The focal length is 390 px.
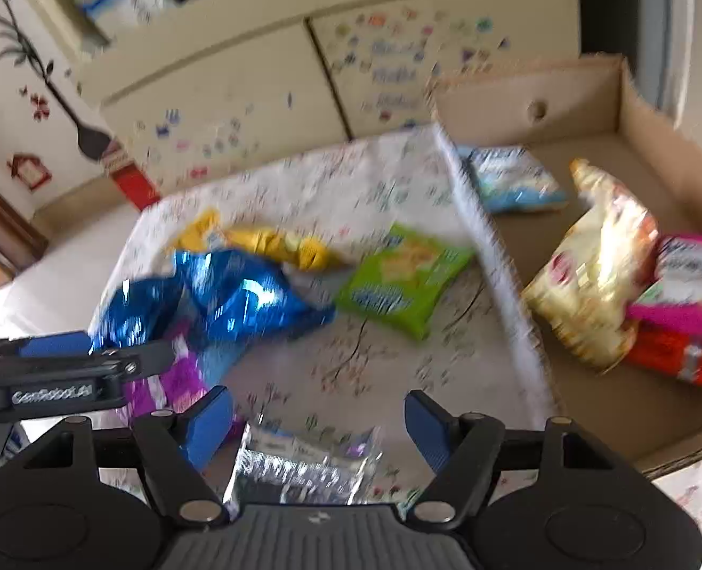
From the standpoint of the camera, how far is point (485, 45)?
0.317 metres

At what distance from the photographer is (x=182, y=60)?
1.058 feet

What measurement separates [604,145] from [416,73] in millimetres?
199

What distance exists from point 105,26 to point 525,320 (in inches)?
18.74

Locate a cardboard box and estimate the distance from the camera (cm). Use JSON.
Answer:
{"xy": [596, 100], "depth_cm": 27.9}

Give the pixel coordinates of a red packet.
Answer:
(687, 355)

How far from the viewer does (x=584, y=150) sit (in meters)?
0.296

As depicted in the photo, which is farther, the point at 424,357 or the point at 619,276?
the point at 424,357

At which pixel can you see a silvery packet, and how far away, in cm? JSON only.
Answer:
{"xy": [304, 466], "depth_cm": 11.4}

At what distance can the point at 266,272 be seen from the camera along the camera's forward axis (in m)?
0.238

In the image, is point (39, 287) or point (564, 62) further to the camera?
point (39, 287)

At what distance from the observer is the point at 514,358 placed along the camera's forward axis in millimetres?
218

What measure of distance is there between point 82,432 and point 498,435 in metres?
0.094

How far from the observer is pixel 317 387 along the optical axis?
243mm

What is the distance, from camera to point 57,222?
109.6 cm

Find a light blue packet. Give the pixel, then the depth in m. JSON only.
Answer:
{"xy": [512, 179], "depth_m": 0.264}

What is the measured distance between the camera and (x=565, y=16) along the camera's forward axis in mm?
276

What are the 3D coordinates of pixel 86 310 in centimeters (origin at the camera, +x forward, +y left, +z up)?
(82.0, 67.0, -6.2)

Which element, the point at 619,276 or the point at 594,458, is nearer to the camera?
the point at 594,458

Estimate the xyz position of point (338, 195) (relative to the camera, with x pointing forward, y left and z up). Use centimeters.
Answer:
(35.7, 1.1, 8.4)

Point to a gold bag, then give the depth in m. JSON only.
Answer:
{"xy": [591, 282], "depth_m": 0.169}

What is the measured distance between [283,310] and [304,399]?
59mm
